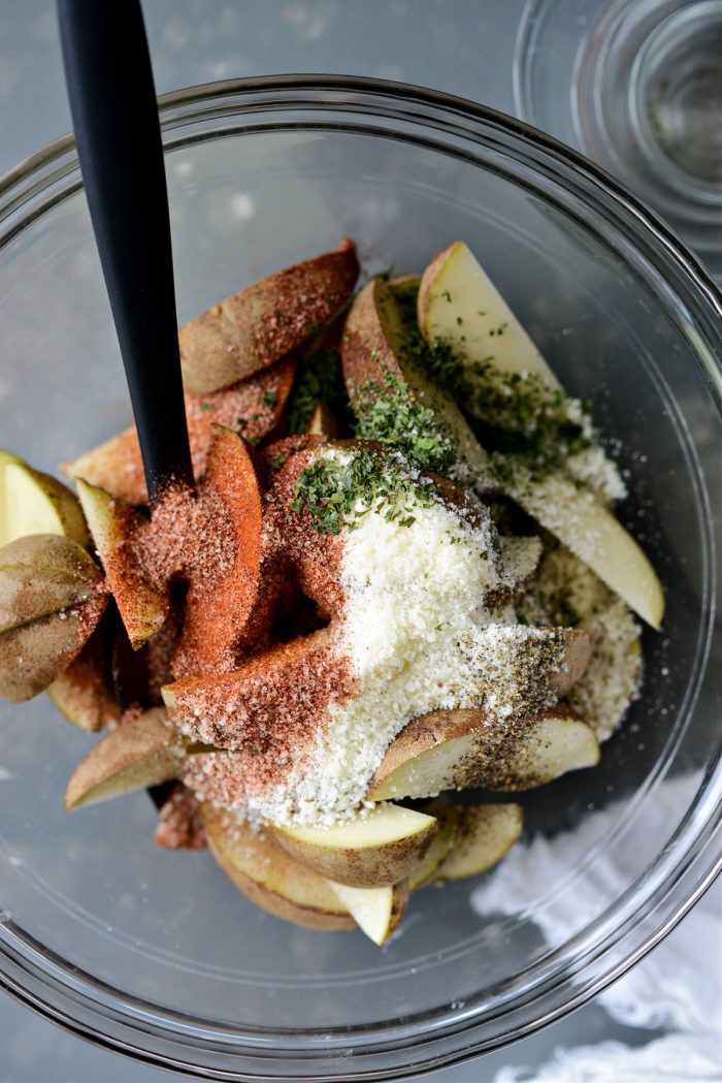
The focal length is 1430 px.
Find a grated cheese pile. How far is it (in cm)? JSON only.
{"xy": [414, 653], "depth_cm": 34.8}
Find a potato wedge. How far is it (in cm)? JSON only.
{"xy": [554, 495], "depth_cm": 39.3}
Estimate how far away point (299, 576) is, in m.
0.360
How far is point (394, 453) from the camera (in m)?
0.354
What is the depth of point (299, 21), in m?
0.441
